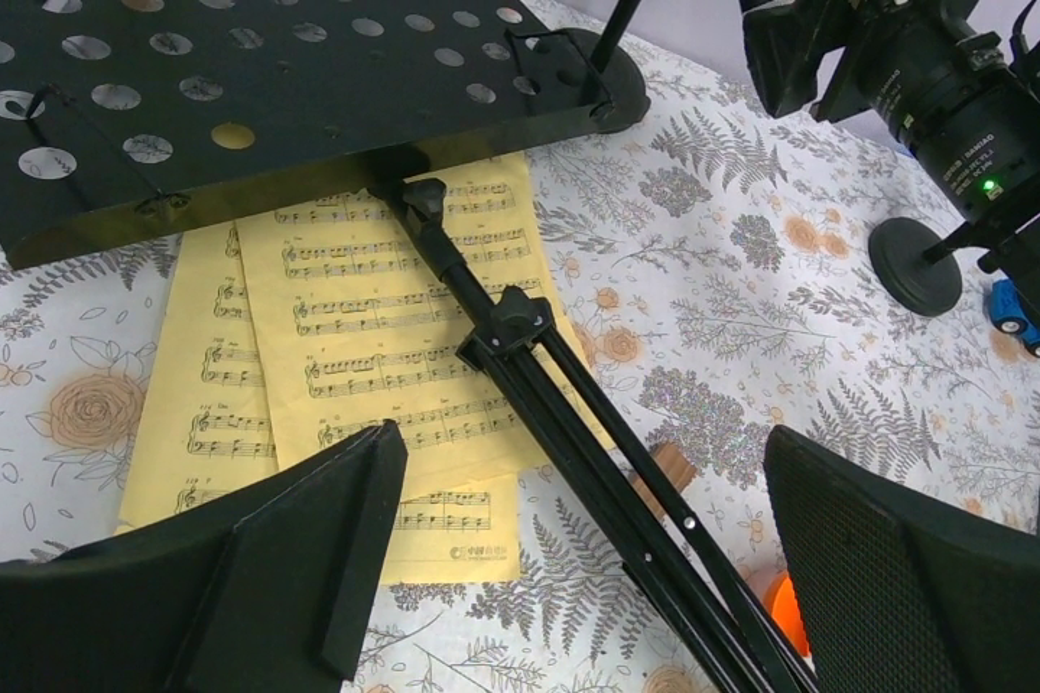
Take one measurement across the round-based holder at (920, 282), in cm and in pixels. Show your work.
Real size: about 10.9 cm
Edge pixels: (883, 223), (947, 310)
Apparent size = sqrt((947 - 883)^2 + (310 - 223)^2) = 108 px
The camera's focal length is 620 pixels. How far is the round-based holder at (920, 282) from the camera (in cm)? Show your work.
Depth = focal length * real size / apparent size = 620 * 10.9 / 108 = 62.6 cm
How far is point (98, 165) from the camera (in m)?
0.312
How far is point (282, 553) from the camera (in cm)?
9.1
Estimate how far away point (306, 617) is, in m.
0.099
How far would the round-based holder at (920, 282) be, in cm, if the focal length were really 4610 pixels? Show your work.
Depth = focal length * real size / apparent size = 4610 * 10.9 / 108 = 465.3 cm
